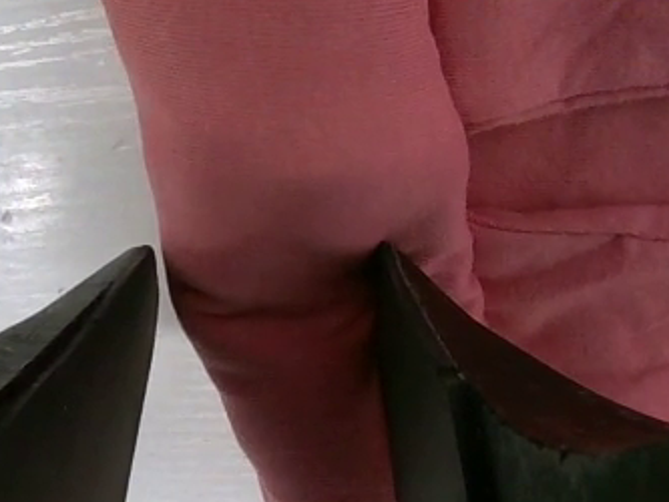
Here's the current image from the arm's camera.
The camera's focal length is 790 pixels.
From the end effector fingertips to the thick tube seen at 276,101 it is 3.5 cm.
